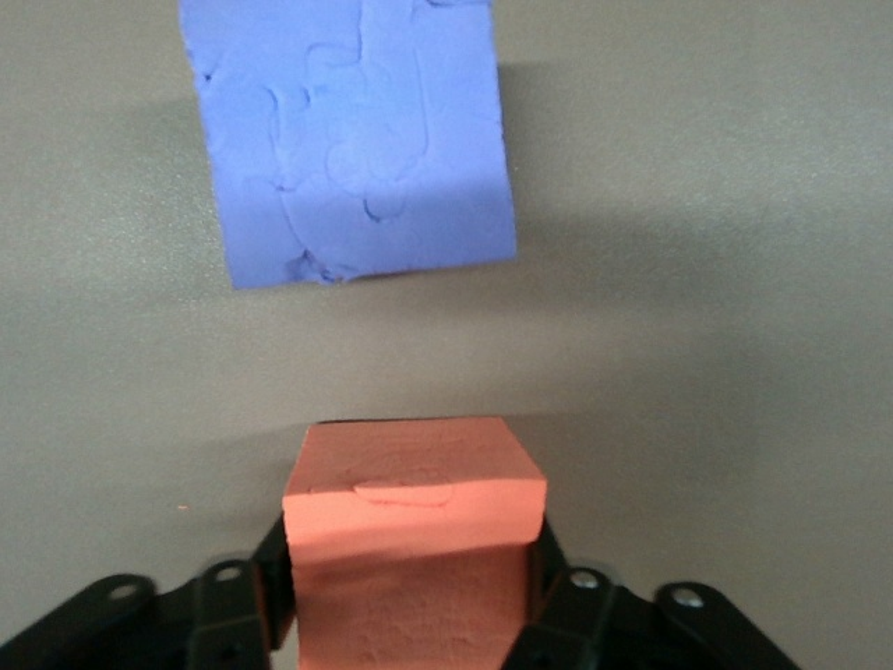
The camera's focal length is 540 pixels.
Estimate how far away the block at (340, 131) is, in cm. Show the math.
Real size: about 5.8 cm
Endpoints: (206, 147), (499, 114)
Size in the image = sqrt((499 - 206)^2 + (147 - 114)^2) = 295 px
Distance from the camera = focal length * real size / size in the image = 540 * 5.8 / 295 = 10.6 cm
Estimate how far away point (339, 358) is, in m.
0.17
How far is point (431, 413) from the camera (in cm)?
17.8
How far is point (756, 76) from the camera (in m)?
0.16
